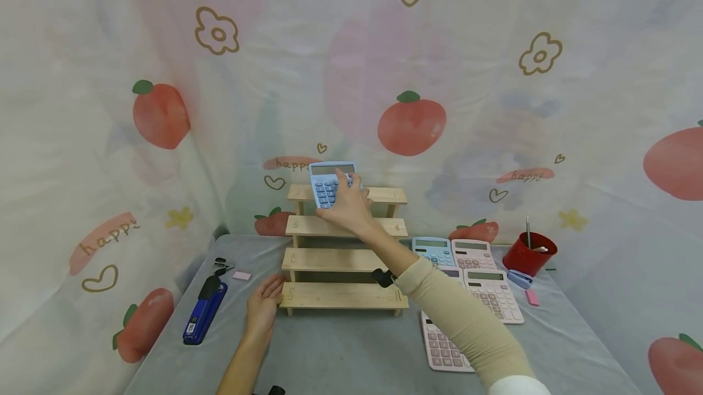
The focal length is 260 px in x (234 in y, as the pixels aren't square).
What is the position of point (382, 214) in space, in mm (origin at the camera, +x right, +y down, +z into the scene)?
(97, 58, 758)

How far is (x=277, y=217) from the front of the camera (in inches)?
29.96

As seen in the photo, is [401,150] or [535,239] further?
[535,239]

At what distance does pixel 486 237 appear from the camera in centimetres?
82.0

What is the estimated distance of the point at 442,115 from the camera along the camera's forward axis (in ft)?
1.842

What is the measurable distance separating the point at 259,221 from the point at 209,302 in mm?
263

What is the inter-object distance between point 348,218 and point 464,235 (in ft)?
1.677

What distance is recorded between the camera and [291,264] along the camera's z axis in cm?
58.6

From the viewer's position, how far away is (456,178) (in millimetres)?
667

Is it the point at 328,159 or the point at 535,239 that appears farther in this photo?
the point at 535,239

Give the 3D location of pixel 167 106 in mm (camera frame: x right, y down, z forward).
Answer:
(-393, -217, 553)

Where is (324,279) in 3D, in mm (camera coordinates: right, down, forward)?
(-59, 215, 599)

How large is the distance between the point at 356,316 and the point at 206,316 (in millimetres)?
335

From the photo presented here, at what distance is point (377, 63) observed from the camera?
0.490 metres

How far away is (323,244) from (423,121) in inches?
18.46

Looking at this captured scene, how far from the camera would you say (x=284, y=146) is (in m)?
0.615

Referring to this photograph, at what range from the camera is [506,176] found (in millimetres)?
662

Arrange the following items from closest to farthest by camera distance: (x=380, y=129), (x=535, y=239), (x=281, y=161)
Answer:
(x=380, y=129) → (x=281, y=161) → (x=535, y=239)

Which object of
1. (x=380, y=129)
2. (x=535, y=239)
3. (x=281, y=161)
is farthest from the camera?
(x=535, y=239)

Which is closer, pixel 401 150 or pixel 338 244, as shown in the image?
pixel 401 150

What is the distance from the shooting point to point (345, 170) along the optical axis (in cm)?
62.8

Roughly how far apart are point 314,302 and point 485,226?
0.565 m

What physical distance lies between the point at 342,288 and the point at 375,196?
261 millimetres
